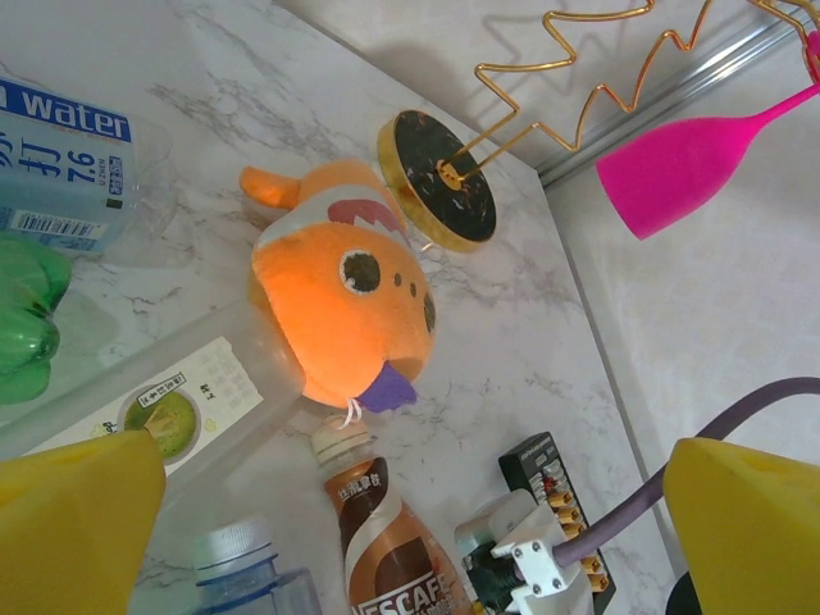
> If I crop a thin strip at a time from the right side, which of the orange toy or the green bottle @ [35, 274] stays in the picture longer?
The green bottle
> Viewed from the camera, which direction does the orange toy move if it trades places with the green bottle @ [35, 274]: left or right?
Left
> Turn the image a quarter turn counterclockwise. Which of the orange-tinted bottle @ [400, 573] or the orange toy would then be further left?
The orange toy
